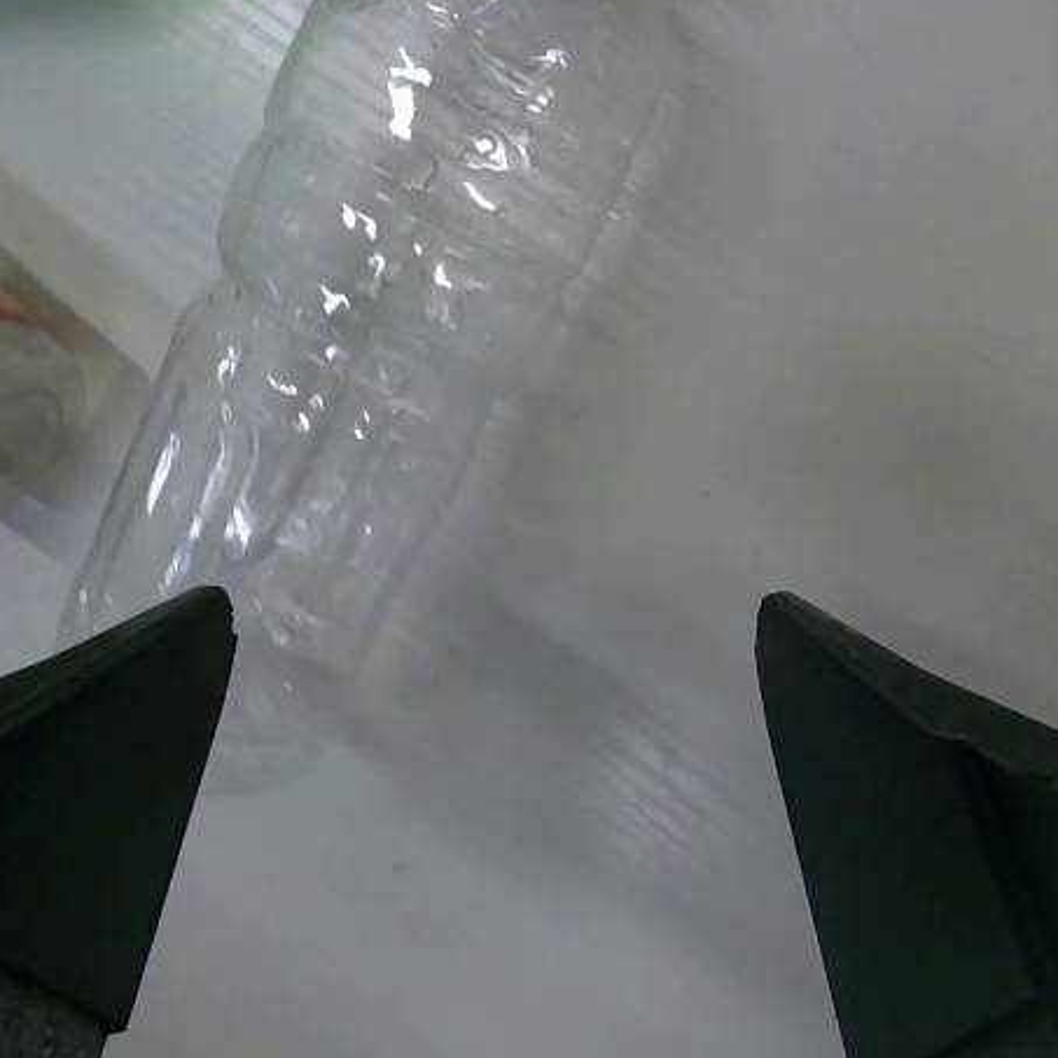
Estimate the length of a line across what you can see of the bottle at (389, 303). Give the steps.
True span ≈ 7.8 cm
Edge pixels: (221, 236), (531, 360)
Span in pixels = √((531 − 221)² + (360 − 236)²) = 334 px
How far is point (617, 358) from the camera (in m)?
0.20
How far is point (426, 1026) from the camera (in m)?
0.24
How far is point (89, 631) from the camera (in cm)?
23.7
